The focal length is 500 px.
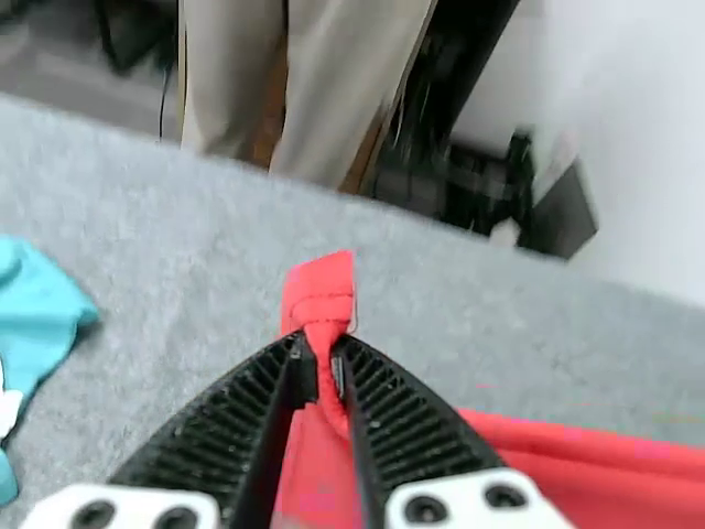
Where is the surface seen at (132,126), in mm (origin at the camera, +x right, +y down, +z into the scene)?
(-606, -388, 1478)

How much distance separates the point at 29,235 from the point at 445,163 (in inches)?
45.52

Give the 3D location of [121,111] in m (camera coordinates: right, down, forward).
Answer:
(-0.651, -0.439, 1.508)

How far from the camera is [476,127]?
4.519 ft

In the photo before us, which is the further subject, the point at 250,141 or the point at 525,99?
the point at 525,99

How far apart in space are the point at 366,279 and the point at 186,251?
0.20m

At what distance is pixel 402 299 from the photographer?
55.2 centimetres

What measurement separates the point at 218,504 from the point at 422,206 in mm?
1432

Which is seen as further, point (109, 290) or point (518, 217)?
point (518, 217)

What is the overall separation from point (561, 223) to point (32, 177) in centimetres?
103.1

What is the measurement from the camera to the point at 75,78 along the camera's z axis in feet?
5.11

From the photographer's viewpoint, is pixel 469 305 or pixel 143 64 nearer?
pixel 469 305

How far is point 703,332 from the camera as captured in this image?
617 millimetres

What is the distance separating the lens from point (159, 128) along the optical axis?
149.1cm

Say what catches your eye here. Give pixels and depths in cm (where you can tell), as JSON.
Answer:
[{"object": "teal shirt", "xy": [33, 320], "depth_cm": 42.0}, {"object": "red shirt", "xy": [321, 303]}]

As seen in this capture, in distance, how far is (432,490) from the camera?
0.242ft

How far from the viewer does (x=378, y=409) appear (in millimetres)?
98

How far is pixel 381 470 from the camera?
8.3 centimetres
